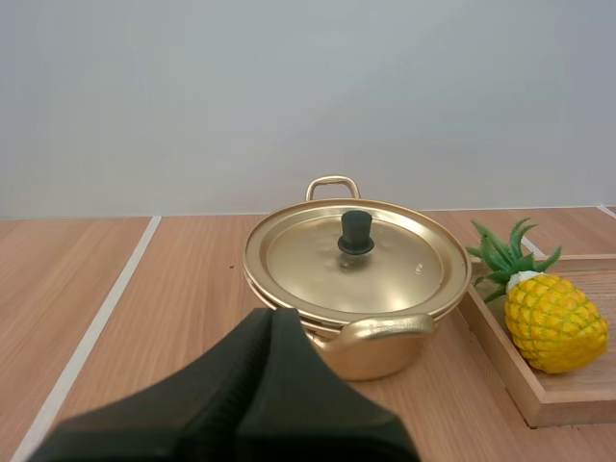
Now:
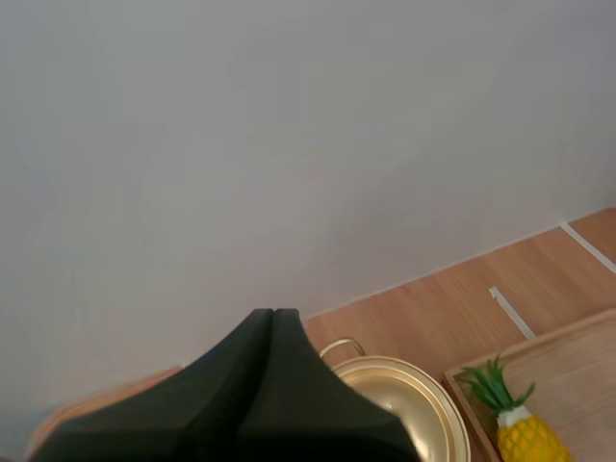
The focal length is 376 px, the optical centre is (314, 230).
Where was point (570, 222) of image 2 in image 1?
[608, 206]
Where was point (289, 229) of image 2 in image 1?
[318, 55]
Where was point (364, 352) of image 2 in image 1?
hidden
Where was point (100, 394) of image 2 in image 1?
[57, 220]
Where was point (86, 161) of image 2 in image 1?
out of view
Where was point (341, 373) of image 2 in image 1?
[329, 205]
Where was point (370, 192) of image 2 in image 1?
[408, 42]
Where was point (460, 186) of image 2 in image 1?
[499, 82]
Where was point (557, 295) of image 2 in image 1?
[589, 248]
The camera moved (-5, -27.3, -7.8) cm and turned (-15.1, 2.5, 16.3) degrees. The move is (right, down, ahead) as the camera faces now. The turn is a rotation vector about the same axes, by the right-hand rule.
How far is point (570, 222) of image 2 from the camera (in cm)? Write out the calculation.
In image 1: (608, 206)
Lens distortion: small
Without the rotation = (608, 206) rotated by (15.1, -2.5, -16.3) degrees = (572, 20)
Parallax in y = 20 − 222 = -202 px
Pixels from centre = 20 − 230 = -210 px
Depth = (focal length × move down − pixels from centre × move ahead) ÷ parallax = (376 × (-27.3) − (-210) × (-7.8)) ÷ (-202) = (-10264.8 − 1638) ÷ (-202) = -11902.8 ÷ (-202) = 58.9 cm
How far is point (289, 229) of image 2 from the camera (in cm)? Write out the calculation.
In image 1: (318, 55)
Lens distortion: small
Without the rotation = (318, 55) rotated by (15.1, -2.5, -16.3) degrees = (227, -76)
Parallax in y = -76 − 229 = -305 px
Pixels from centre = -76 − 230 = -306 px
Depth = (focal length × move down − pixels from centre × move ahead) ÷ parallax = (376 × (-27.3) − (-306) × (-7.8)) ÷ (-305) = (-10264.8 − 2386.8) ÷ (-305) = -12651.6 ÷ (-305) = 41.5 cm
